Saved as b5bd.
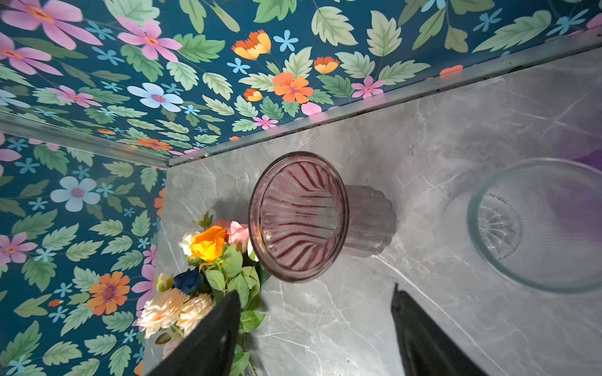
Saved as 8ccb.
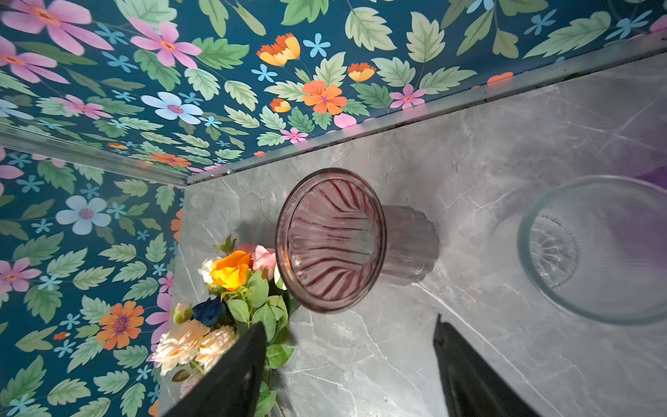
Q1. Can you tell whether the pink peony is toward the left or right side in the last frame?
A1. Left.

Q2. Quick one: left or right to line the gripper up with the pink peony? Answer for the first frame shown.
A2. Left.

